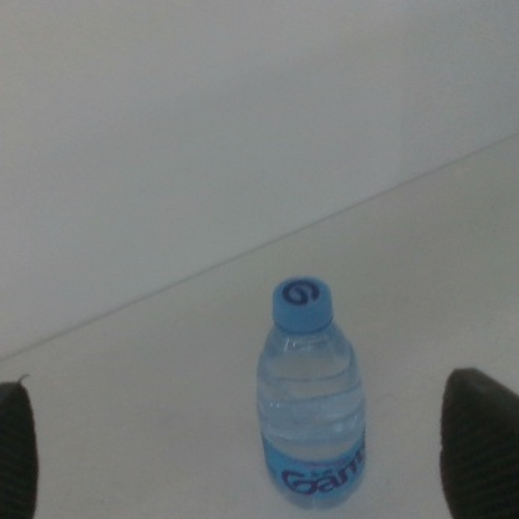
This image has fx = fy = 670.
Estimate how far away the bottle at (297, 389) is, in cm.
39.3
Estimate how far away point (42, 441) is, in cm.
50.3
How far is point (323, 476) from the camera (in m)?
0.39
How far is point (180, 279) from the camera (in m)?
0.62
